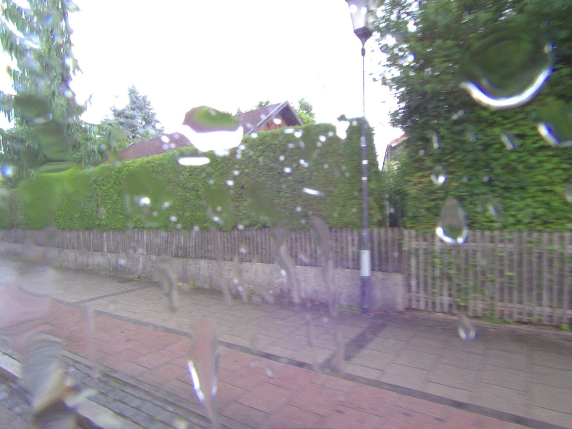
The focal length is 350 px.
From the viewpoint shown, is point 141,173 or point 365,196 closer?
point 365,196

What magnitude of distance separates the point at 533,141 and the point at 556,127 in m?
0.24

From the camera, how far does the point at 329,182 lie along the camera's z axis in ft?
16.4

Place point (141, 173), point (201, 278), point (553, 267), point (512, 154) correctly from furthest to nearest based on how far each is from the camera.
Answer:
point (141, 173) > point (201, 278) > point (512, 154) > point (553, 267)

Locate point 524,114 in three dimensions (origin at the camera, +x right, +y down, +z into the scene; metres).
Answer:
(2.65, -1.07, 3.77)

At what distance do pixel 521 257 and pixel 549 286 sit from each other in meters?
0.38

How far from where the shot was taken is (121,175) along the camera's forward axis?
8.63 m

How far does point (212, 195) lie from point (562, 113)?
5293 millimetres

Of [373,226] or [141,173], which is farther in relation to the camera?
[141,173]

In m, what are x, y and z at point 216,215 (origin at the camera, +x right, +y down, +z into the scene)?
(-1.26, 0.01, 6.53)

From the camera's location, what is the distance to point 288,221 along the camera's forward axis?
5556 millimetres

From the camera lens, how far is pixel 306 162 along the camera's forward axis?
5199 mm

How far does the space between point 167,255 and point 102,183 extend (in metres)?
3.07

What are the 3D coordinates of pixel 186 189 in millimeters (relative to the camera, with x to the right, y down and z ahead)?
(-1964, -473, 7080)

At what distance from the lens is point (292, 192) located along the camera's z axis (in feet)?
17.8

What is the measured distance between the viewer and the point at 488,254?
387cm

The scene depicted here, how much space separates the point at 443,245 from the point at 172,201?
5384mm

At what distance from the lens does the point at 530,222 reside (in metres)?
3.68

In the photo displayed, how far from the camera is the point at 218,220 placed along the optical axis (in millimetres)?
6491

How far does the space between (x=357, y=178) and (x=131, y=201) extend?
18.4 ft

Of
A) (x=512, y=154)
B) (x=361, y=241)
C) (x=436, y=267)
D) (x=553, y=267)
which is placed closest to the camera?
(x=553, y=267)

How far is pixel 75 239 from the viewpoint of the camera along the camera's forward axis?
10.3m
